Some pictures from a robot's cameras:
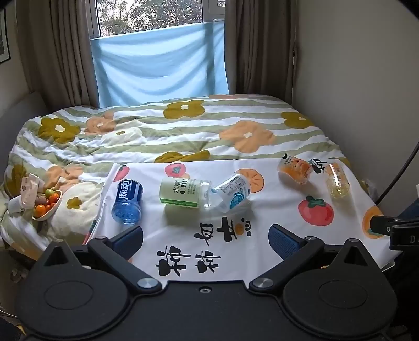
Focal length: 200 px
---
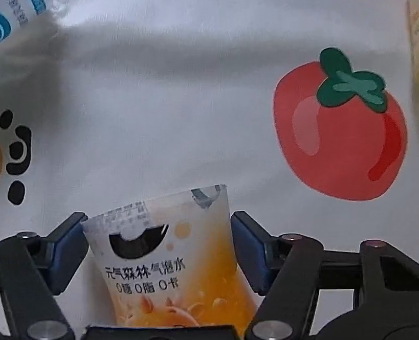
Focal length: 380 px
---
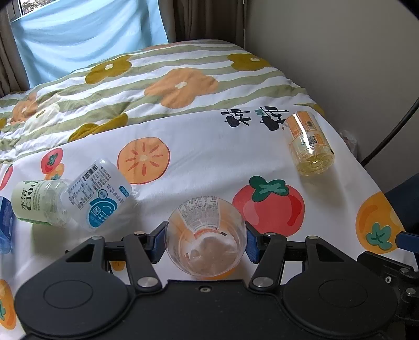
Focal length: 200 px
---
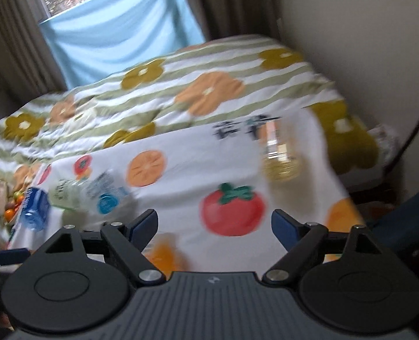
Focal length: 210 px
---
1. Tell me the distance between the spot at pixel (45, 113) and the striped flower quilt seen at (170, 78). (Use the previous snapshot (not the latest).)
62.5 centimetres.
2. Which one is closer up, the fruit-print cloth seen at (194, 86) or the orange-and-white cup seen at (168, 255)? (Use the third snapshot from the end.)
The orange-and-white cup.
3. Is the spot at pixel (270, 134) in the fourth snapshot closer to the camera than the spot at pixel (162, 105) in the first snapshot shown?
Yes.
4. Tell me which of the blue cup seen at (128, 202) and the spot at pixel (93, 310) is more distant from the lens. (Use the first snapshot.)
The blue cup seen at (128, 202).
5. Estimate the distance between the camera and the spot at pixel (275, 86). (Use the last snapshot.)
71.5 centimetres.
